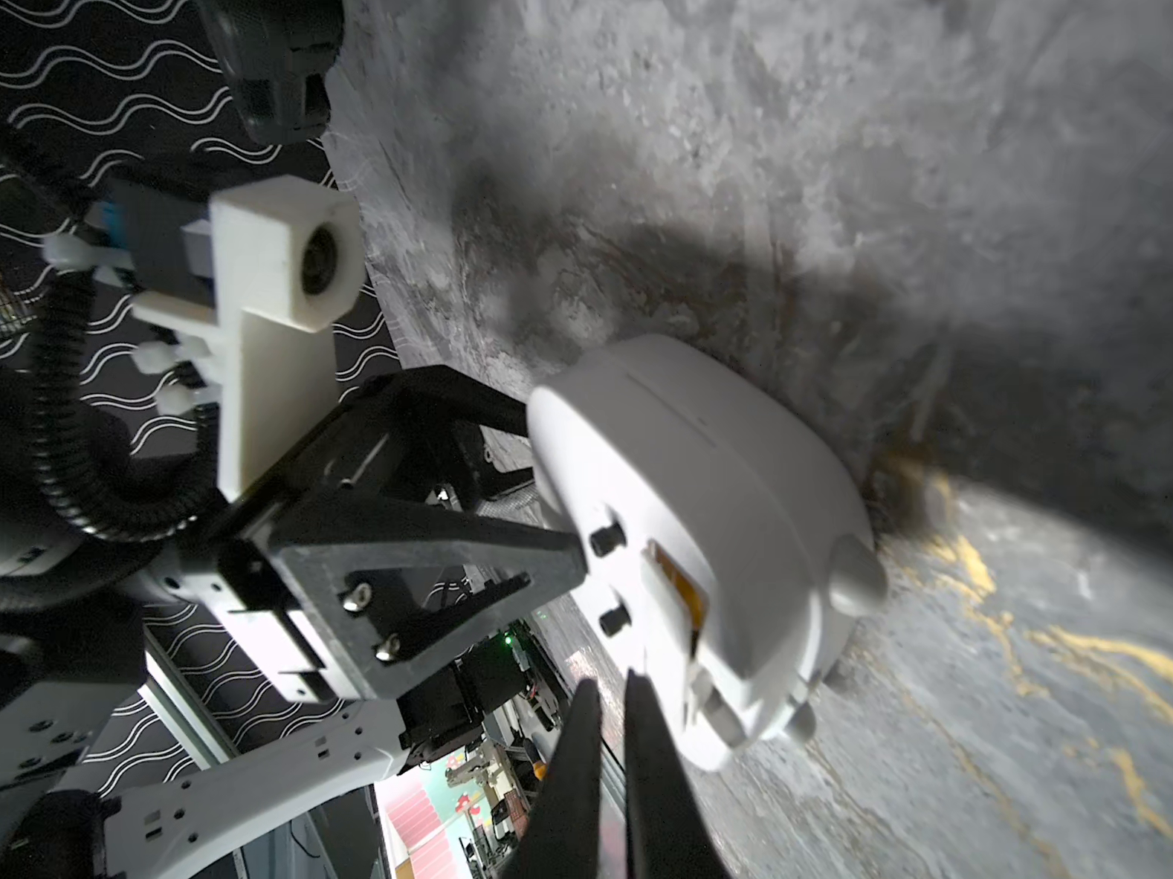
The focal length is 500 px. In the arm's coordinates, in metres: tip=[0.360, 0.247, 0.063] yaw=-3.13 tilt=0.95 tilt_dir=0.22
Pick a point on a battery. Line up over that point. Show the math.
Battery: at (679, 590)
Spot straight below the gripper: (681, 661)
Error right in the picture ≈ -0.005 m
Error up in the picture ≈ 0.013 m
Picture right, in the arm's axes = (cos(yaw), sin(yaw)) = (cos(-3.13), sin(-3.13)) = (-1.000, -0.012)
Picture up, in the arm's axes = (-sin(yaw), cos(yaw)) = (0.012, -1.000)
Move = error right × picture right + error up × picture up = -0.005 × (-1.000, -0.012) + 0.013 × (0.012, -1.000) = (0.005, -0.013) m
Target = tip + move = (0.360, 0.247) + (0.005, -0.013) = (0.365, 0.234) m
Distance to move = √(0.005² + (-0.013)²) = 0.014 m
Already lined up (within 0.02 m)? 0.014 < 0.02, so yes
